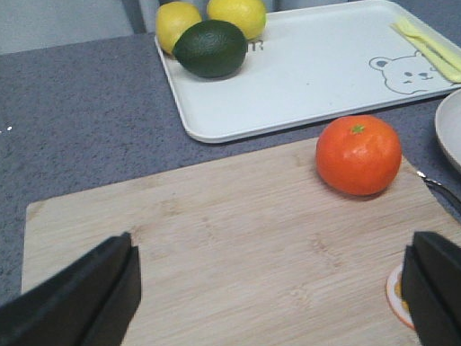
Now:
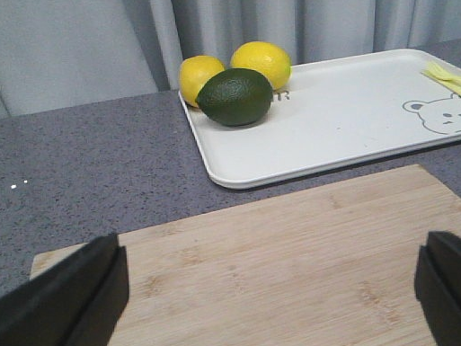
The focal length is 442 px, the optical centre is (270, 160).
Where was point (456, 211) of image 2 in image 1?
[401, 171]
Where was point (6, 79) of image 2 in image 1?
out of view
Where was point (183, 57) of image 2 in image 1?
[160, 0]
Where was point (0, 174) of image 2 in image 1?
out of view
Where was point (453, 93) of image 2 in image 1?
[417, 51]
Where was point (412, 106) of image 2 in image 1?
[377, 63]
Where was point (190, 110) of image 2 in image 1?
[166, 57]
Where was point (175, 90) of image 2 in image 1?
[151, 33]
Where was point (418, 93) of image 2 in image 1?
[385, 48]
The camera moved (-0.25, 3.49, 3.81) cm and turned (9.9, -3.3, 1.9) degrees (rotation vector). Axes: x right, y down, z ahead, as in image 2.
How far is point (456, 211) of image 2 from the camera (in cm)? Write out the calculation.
In image 1: (401, 171)
Lens distortion: small
With the camera's turn undone = (401, 171) rotated by (-9.9, 3.3, -1.9) degrees = (434, 245)
Shift in y = 245 - 211 = 34 px
Pixels from centre = 245 - 160 = 85 px
Depth = (focal length · move down - pixels from centre · move ahead) / shift = (442 · 3.49 - 85 · 3.81) / 34 = (1542.58 - 323.85) / 34 = 1218.73 / 34 = 35.8 cm
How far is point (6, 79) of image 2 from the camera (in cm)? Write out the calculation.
In image 1: out of view, so can't triangulate
Estimated depth ≈ 53.9 cm
